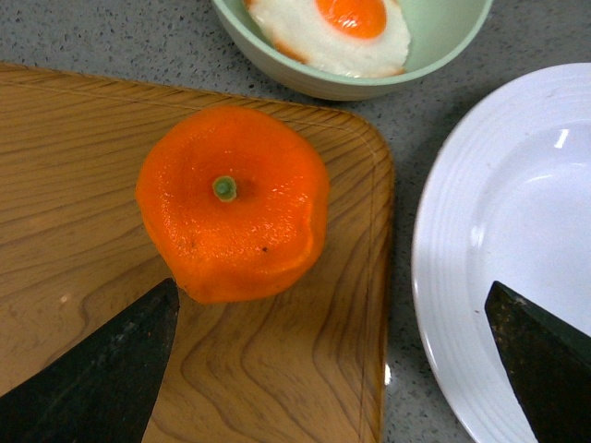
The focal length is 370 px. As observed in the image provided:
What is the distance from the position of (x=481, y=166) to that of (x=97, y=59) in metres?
0.204

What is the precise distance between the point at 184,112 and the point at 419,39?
0.130 m

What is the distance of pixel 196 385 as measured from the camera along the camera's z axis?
0.162 meters

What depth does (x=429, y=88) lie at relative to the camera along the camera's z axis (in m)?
0.219

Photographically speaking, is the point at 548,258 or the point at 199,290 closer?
the point at 199,290

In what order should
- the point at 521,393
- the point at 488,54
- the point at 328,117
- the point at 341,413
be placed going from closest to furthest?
the point at 521,393 < the point at 341,413 < the point at 328,117 < the point at 488,54

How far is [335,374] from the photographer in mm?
172

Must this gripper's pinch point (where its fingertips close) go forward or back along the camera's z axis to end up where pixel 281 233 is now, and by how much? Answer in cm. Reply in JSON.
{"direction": "forward", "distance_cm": 2.1}

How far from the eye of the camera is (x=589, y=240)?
212 millimetres

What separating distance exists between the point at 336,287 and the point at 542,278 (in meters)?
0.120

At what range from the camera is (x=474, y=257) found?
190 mm

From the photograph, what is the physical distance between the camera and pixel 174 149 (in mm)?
121

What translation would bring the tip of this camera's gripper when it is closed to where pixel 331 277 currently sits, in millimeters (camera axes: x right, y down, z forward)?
(7, 6, 78)

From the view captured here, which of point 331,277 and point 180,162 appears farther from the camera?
point 331,277

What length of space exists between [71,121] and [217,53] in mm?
82

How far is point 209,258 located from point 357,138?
11.1 cm

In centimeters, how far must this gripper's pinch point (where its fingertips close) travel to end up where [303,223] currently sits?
3.1

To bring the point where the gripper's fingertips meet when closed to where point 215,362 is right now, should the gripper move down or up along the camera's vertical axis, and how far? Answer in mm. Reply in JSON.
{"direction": "down", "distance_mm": 42}

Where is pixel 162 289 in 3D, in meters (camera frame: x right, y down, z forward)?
(-0.034, 0.016, 0.093)

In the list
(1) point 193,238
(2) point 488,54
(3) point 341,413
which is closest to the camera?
(1) point 193,238

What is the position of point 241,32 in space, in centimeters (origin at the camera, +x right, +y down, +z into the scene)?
(-2.1, -7.6, 14.3)

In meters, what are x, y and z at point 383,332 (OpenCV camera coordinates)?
(0.044, 0.053, 0.184)

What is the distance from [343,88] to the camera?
0.156 meters

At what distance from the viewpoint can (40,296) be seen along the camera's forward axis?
0.158m

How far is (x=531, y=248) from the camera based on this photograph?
206 millimetres

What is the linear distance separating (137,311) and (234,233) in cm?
4.2

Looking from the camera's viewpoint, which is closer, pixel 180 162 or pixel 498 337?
pixel 498 337
